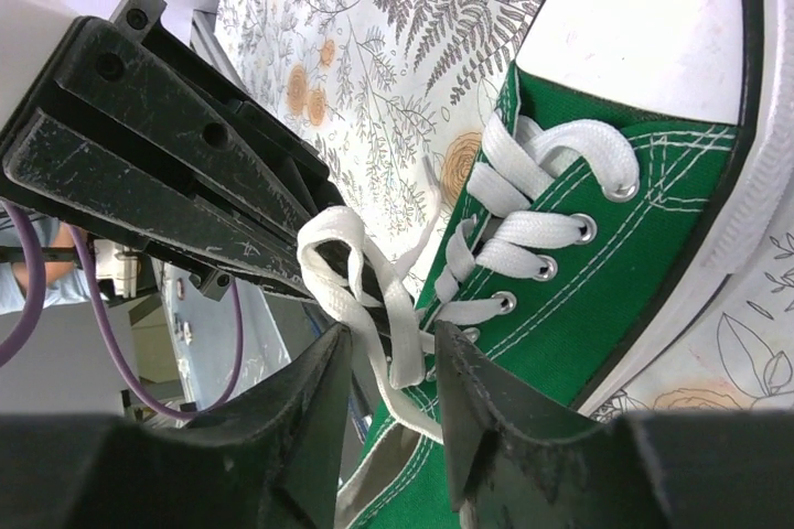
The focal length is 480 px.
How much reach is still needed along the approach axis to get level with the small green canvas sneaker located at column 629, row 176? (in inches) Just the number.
0.7
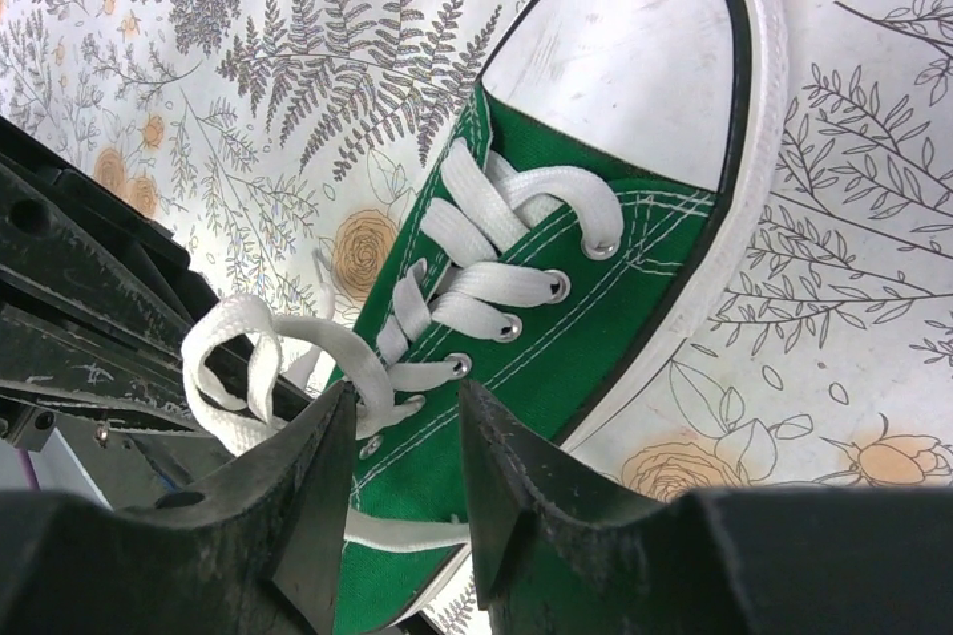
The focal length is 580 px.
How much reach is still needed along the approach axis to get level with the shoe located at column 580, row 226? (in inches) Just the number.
1.2
